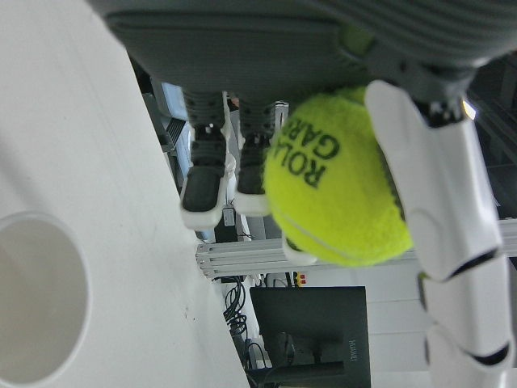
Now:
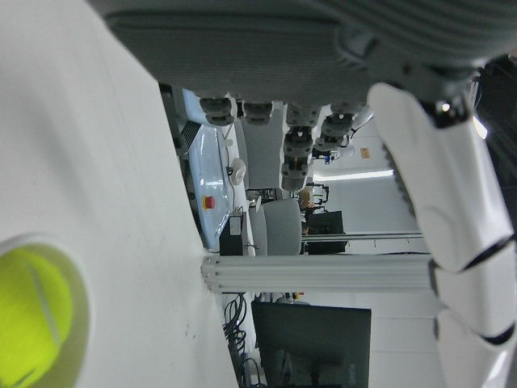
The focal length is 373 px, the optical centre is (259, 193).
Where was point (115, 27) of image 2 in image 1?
on the gripper
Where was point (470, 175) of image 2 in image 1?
moved
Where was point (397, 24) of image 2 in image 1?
on the gripper
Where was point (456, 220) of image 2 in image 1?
moved
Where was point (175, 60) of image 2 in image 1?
on the gripper
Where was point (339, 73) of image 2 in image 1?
on the gripper
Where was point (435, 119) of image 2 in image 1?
on the gripper
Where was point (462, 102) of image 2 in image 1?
on the gripper
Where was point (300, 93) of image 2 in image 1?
on the gripper
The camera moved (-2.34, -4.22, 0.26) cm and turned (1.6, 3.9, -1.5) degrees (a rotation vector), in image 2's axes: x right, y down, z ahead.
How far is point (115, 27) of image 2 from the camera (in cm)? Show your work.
Match in image 1: it moves with the camera, so can't triangulate
Estimated depth ≈ 8.7 cm
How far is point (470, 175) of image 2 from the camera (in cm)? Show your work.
Match in image 1: it moved, so can't triangulate
Estimated depth ≈ 11.9 cm
